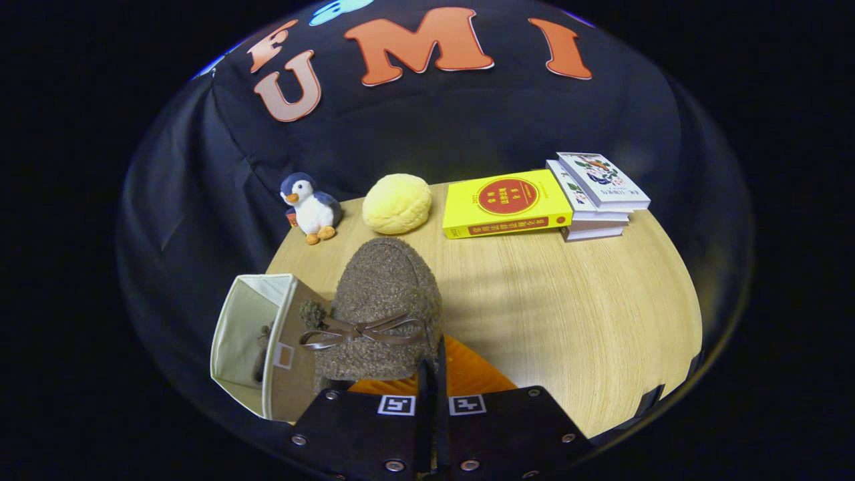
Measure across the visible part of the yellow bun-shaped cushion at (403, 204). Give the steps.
Real size ~ 15.6 cm
Opposite edges: (362, 204), (431, 204)
Size in pixels = 431 - 362 = 69 px
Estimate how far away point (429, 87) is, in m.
0.430
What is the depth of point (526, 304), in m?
0.334
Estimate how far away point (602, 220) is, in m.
0.341
